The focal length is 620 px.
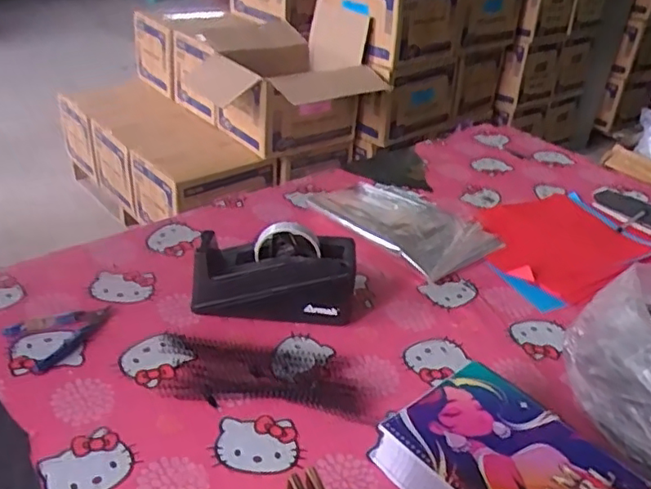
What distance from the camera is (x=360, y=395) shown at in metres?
0.67

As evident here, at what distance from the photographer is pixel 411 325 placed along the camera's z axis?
0.83 m

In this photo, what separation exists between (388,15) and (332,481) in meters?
2.29

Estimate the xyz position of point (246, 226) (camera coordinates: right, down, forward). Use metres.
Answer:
(-0.133, -0.031, 1.036)

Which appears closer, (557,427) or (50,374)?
(557,427)

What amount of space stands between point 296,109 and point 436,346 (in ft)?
5.59

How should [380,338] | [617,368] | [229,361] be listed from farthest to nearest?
1. [380,338]
2. [229,361]
3. [617,368]

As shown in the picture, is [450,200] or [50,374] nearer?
[50,374]

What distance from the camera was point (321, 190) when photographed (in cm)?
111.2

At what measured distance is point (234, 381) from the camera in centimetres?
70.0

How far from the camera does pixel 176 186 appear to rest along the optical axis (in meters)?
2.22

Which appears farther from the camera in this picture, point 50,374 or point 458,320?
point 458,320

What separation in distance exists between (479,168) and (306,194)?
418 millimetres

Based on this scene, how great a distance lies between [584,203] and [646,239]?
14.2cm

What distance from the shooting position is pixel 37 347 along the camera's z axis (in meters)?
0.73

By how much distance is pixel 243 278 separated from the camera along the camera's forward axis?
0.77 metres

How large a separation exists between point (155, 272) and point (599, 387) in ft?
1.92

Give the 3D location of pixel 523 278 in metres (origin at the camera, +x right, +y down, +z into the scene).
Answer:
(0.295, 0.050, 0.919)

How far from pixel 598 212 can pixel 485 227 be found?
292mm

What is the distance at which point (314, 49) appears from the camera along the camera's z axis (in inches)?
109.46

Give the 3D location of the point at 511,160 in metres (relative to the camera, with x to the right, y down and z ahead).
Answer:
(0.400, -0.180, 1.330)

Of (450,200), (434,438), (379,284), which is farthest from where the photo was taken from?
(450,200)

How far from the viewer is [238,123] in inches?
97.65
